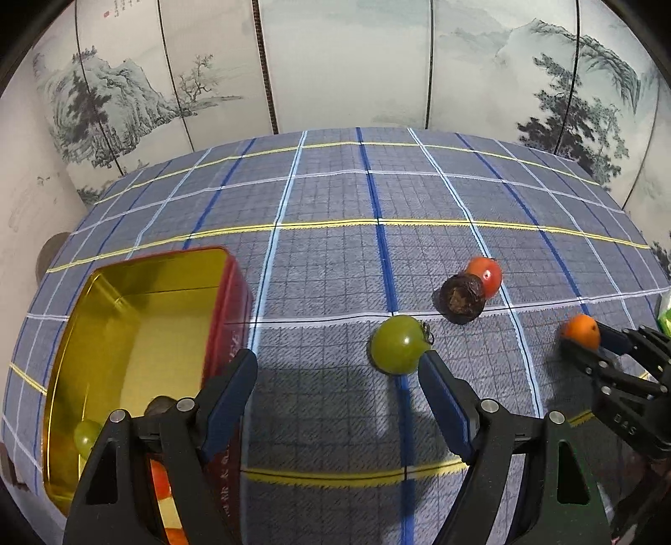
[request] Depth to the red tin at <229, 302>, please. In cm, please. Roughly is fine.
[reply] roughly 15 centimeters
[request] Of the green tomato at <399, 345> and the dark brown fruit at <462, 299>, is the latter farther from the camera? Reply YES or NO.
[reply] YES
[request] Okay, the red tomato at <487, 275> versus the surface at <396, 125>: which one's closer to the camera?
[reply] the red tomato at <487, 275>
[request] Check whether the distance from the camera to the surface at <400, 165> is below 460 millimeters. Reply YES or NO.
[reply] YES
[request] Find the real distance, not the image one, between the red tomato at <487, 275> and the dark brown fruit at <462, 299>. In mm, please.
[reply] roughly 32 millimeters
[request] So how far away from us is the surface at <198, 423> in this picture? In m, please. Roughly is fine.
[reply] roughly 0.06 meters
